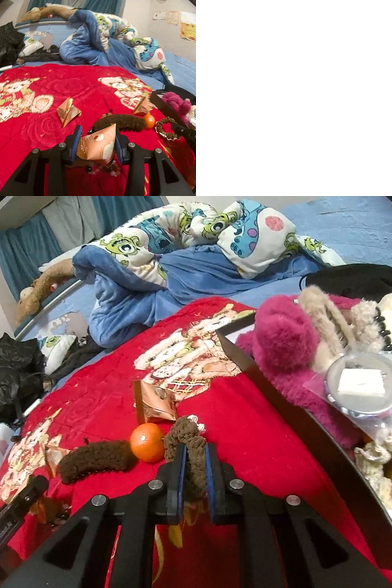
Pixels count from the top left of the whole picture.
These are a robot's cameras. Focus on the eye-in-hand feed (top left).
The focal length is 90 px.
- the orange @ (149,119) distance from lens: 19.1 centimetres
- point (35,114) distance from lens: 17.1 centimetres
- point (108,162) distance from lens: 8.1 centimetres
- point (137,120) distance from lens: 17.9 centimetres
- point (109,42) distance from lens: 74.9 centimetres
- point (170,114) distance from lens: 23.5 centimetres
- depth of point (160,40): 84.7 centimetres
